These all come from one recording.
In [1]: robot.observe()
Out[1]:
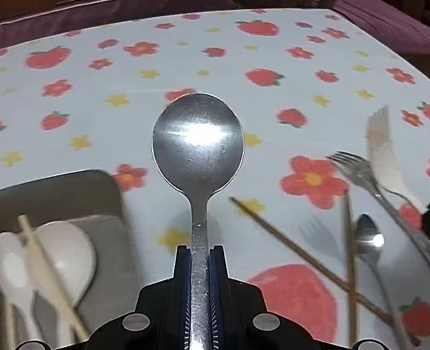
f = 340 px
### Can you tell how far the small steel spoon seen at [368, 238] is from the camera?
Around 27 cm.

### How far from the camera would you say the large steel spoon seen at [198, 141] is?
Estimated at 15 cm.

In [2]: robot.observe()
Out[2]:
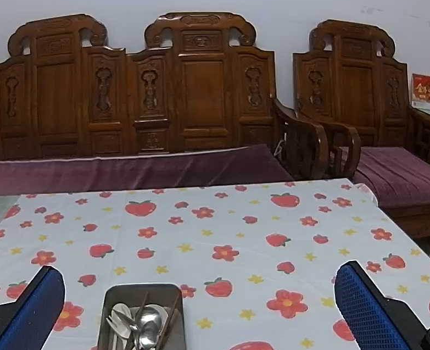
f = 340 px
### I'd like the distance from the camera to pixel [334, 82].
The depth is 161 cm.

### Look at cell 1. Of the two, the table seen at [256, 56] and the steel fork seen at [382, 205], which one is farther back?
The table is farther.

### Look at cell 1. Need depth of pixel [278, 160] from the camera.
Looks like 34 cm.

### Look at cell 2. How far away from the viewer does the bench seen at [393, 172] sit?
Roughly 130 cm from the viewpoint.

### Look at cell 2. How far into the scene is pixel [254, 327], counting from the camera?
Approximately 51 cm.

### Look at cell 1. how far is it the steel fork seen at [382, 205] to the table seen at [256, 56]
It comes to 31 cm.

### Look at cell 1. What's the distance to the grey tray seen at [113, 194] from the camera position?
It's 26 cm away.

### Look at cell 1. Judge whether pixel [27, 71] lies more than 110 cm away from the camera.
no

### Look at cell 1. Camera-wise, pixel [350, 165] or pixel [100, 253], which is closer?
Pixel [100, 253], by the look of it.

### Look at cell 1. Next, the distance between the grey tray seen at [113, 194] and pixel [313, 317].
Best guess: 18 cm.

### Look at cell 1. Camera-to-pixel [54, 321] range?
Roughly 21 cm from the viewpoint.

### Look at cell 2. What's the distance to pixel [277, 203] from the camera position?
Its depth is about 89 cm.

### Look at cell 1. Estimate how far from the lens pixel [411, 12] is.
It's 118 cm away.

